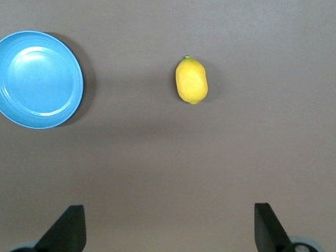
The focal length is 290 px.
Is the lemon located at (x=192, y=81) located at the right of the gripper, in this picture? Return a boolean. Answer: True
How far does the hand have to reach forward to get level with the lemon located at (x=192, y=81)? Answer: The approach depth from the fingertips to the lemon located at (x=192, y=81) is about 14.8 in.
